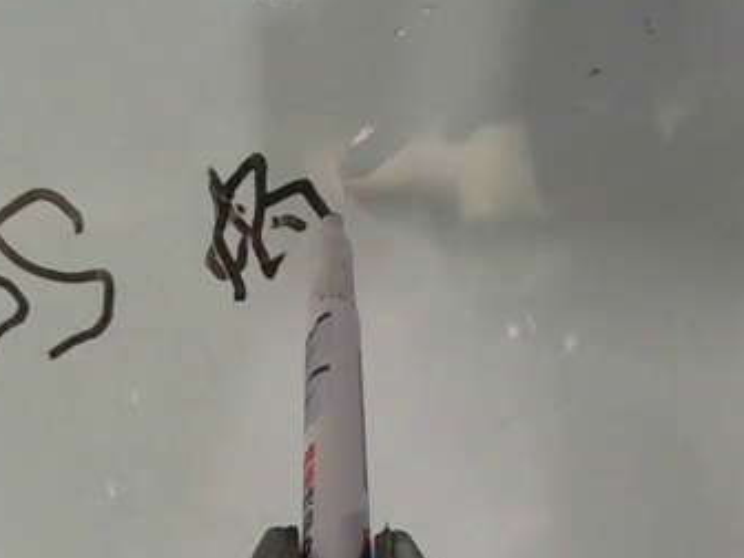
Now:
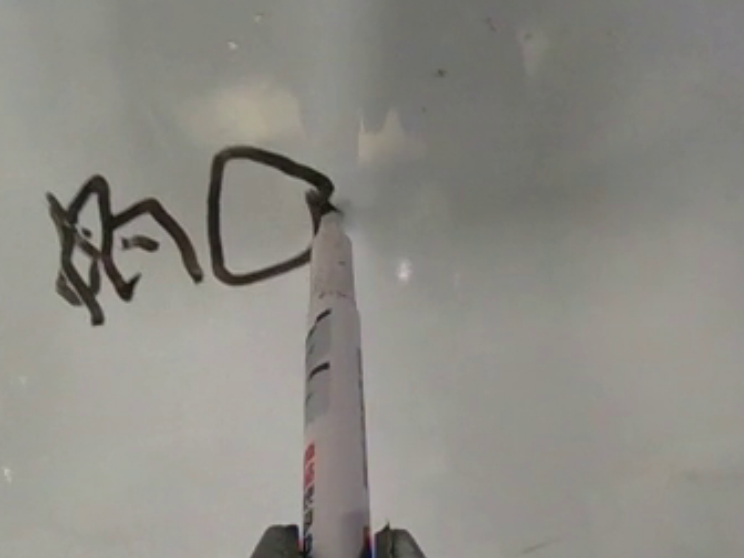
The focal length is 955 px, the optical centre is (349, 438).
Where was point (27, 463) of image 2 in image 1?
[155, 434]
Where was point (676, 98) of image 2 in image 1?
out of view
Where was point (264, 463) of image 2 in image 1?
[380, 455]
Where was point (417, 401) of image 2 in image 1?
[537, 404]
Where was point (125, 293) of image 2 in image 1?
[269, 271]
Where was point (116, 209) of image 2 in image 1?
[270, 187]
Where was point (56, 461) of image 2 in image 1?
[182, 435]
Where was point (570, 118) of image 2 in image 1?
[717, 124]
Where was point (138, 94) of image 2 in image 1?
[303, 77]
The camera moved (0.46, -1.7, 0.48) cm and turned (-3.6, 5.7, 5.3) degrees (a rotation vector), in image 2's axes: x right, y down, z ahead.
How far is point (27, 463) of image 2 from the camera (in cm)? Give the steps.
Same point in image 1: (155, 434)
Lens distortion: small
Corrected for the turn = (155, 434) rotated by (3.6, -5.7, -5.3) degrees = (51, 396)
Shift in y = 396 - 463 = -67 px
Pixels from centre = 396 - 438 = -42 px
Depth = (focal length * move down - pixels from centre * move ahead) / shift = (955 * (-1.7) - (-42) * 0.48) / (-67) = (-1623.5 - (-20.16)) / (-67) = -1603.34 / (-67) = 23.9 cm
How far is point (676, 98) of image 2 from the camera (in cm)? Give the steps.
Same point in image 1: out of view, so can't triangulate
Estimated depth ≈ 17.6 cm
